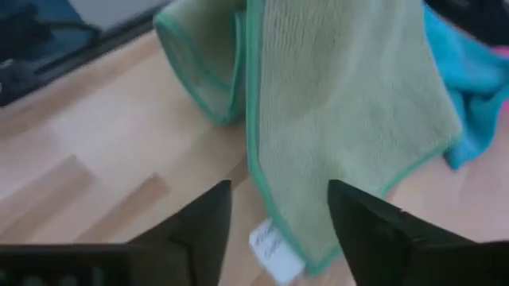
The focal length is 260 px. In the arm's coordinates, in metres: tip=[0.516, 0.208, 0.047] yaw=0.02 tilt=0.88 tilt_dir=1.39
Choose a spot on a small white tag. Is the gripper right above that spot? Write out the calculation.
Small white tag: at (283, 264)
Spot straight below the gripper: (250, 219)
Offset right in the image ≈ 0.020 m
Offset up in the image ≈ -0.025 m
Image right, in the arm's axes = (cos(yaw), sin(yaw)) = (cos(0.02), sin(0.02)) = (1.000, 0.020)
Image up, in the arm's axes = (-sin(yaw), cos(yaw)) = (-0.020, 1.000)
Move = offset right * image right + offset up * image up = 0.020 * (1.000, 0.020) + (-0.025) * (-0.020, 1.000) = (0.021, -0.025) m
Target = tip + move = (0.516, 0.208) + (0.021, -0.025) = (0.537, 0.183) m
Length of the move = sqrt(0.021^2 + (-0.025)^2) = 0.033 m
Lined up (within 0.02 m)? 0.033 >= 0.02, so no
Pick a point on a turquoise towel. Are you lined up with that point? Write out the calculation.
Turquoise towel: at (474, 70)
Spot straight below the gripper: (250, 219)
Offset right in the image ≈ 0.222 m
Offset up in the image ≈ 0.152 m
Image right, in the arm's axes = (cos(yaw), sin(yaw)) = (cos(0.02), sin(0.02)) = (1.000, 0.020)
Image up, in the arm's axes = (-sin(yaw), cos(yaw)) = (-0.020, 1.000)
Move = offset right * image right + offset up * image up = 0.222 * (1.000, 0.020) + 0.152 * (-0.020, 1.000) = (0.219, 0.156) m
Target = tip + move = (0.516, 0.208) + (0.219, 0.156) = (0.735, 0.364) m
Length of the move = sqrt(0.219^2 + 0.156^2) = 0.269 m
Lined up (within 0.02 m)? 0.269 >= 0.02, so no
